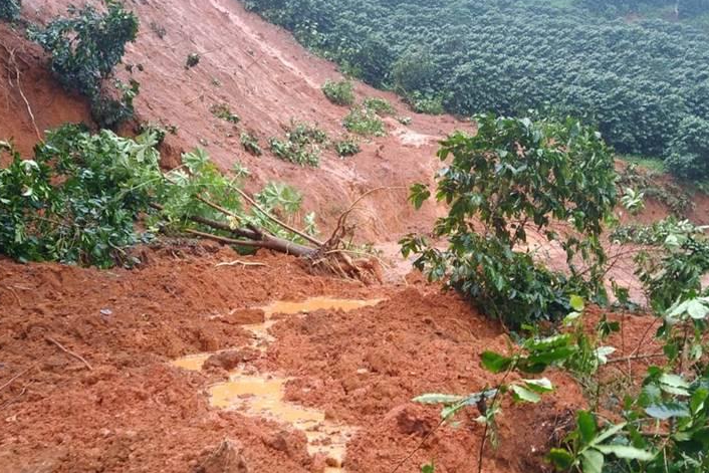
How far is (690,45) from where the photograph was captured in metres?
28.6

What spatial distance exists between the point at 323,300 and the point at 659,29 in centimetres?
3092

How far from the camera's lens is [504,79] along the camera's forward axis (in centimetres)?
2536

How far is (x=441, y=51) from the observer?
1058 inches

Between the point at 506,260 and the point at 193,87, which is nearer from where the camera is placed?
the point at 506,260

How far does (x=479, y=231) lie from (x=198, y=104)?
892 cm

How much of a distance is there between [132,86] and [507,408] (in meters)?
9.04

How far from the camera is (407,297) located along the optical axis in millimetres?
5857

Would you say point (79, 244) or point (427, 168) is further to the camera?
point (427, 168)

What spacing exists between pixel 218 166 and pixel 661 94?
67.3 ft

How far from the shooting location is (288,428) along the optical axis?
3.29 meters

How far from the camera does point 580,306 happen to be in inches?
72.8

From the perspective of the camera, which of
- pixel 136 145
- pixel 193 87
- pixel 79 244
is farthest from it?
pixel 193 87

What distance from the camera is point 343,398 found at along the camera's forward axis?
3.64 m

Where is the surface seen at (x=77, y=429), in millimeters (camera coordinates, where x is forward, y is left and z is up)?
(2991, 1321, -920)

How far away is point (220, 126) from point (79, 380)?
1055cm

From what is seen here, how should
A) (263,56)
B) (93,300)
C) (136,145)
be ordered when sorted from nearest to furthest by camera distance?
(93,300)
(136,145)
(263,56)

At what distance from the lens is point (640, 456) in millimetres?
1436

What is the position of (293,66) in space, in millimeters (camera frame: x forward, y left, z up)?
(22006, 2211, 6196)

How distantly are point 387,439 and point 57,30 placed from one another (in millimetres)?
9319

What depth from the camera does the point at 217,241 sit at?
7.77 m

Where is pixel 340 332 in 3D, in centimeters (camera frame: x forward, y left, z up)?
(492, 11, -77)

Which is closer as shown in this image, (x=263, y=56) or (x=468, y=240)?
(x=468, y=240)
